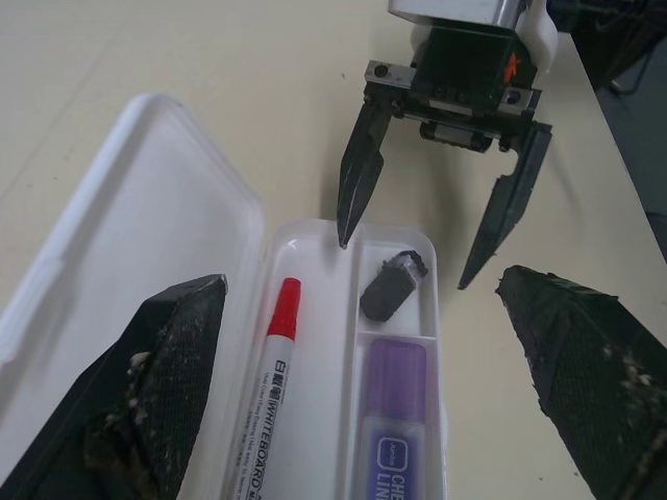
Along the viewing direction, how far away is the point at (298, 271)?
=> 0.221 m
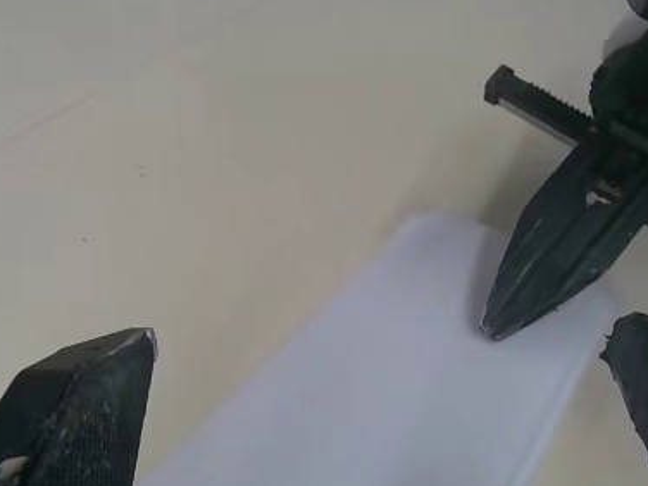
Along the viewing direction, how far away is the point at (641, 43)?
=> 0.198 m
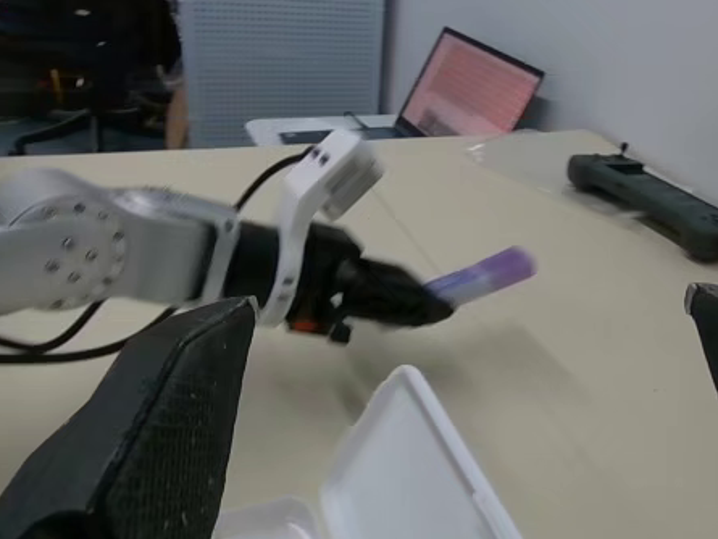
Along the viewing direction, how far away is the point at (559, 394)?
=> 0.415 m
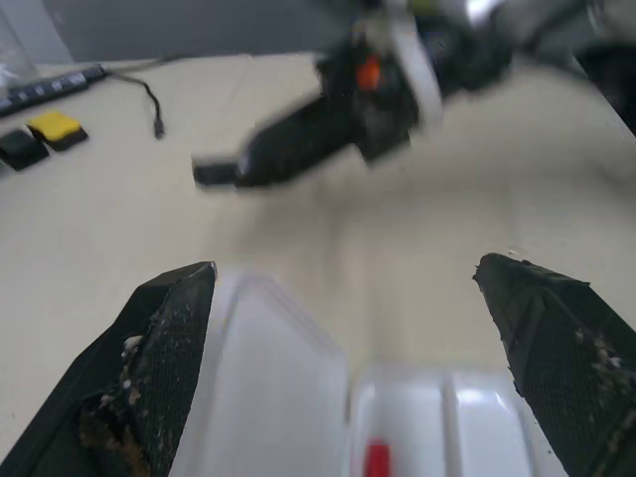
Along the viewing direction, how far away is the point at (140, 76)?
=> 0.527 m
